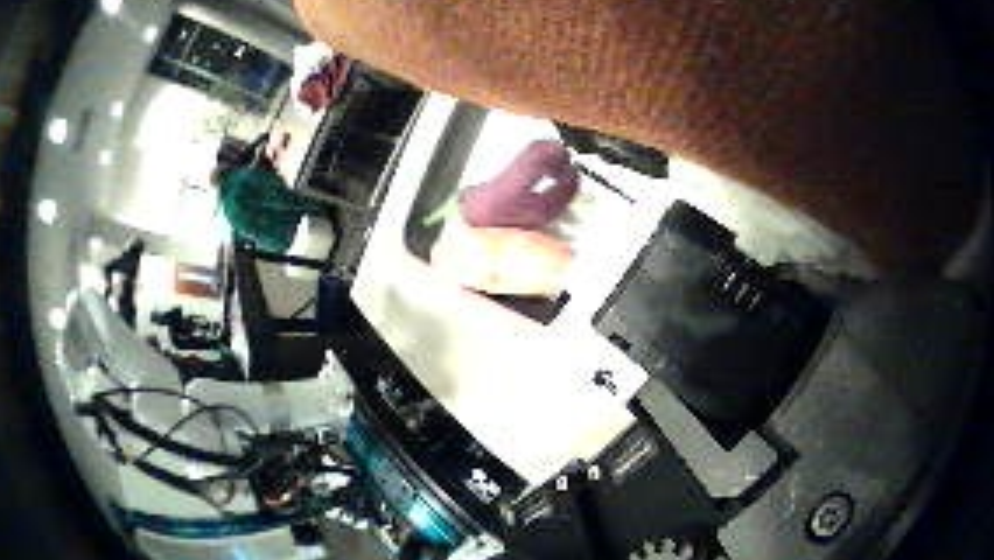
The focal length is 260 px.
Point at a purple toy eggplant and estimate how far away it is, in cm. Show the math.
Pixel: (533, 194)
Edges: (505, 170), (544, 225)
Size in the image = √((544 - 505)² + (225 - 170)²) = 67 px
Physical size ≈ 6.8 cm
Distance = focal length × physical size / size in the image = 260 × 6.8 / 67 = 26.4 cm
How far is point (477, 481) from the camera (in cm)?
34.0
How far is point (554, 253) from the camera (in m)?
0.239
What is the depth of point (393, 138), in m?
1.533
